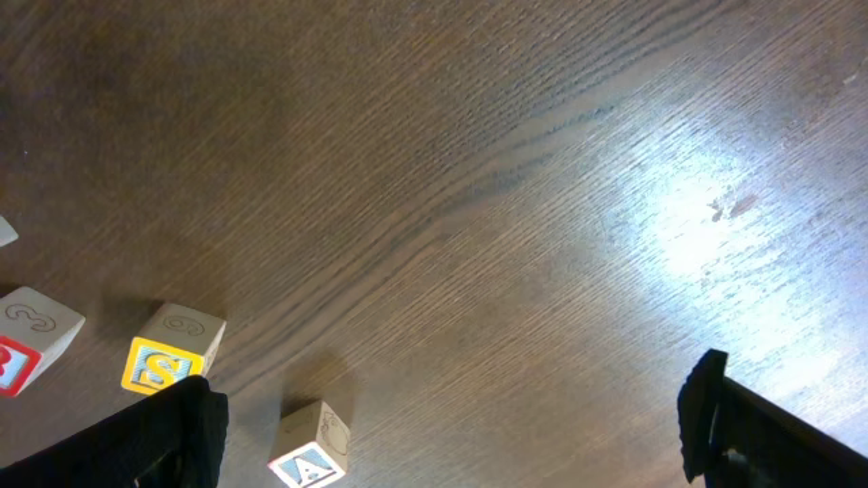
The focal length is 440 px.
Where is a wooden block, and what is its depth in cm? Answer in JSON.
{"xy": [308, 453], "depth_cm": 22.2}
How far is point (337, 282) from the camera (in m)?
0.221
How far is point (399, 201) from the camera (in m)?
0.208
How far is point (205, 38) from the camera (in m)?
0.174
